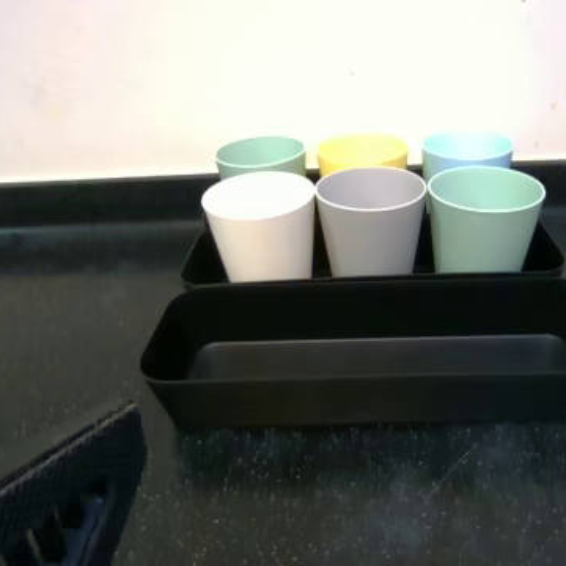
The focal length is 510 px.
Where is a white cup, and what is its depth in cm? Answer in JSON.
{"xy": [260, 203], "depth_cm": 39.1}
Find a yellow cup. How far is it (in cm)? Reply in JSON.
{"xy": [363, 150], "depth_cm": 48.4}
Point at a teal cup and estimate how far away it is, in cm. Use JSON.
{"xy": [480, 214], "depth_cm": 34.2}
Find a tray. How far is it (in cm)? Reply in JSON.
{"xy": [497, 348], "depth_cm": 34.7}
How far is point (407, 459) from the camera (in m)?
0.274
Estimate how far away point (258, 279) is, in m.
0.361
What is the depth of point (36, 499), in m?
0.069
